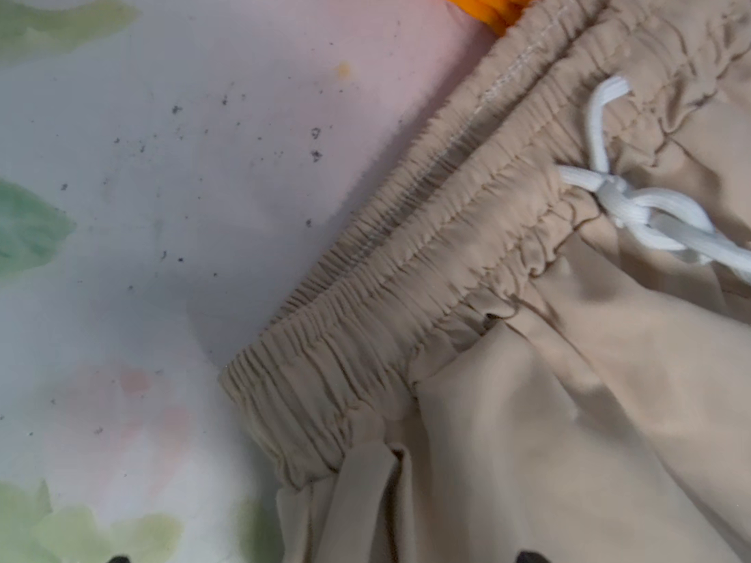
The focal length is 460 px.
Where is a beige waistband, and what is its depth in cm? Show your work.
Pixel: (660, 1)
Endpoints: (450, 97), (595, 216)
Size in the image = √((595 - 450)² + (216 - 97)²) = 188 px
True size ≈ 6.1 cm
Depth = focal length × true size / size in the image = 460 × 6.1 / 188 = 14.9 cm
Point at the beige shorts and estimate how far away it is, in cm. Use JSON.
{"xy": [505, 384], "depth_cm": 13.7}
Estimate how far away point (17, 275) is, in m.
0.120
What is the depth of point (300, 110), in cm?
13.9
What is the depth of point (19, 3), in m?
0.117
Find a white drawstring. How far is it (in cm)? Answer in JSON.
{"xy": [660, 216], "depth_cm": 14.9}
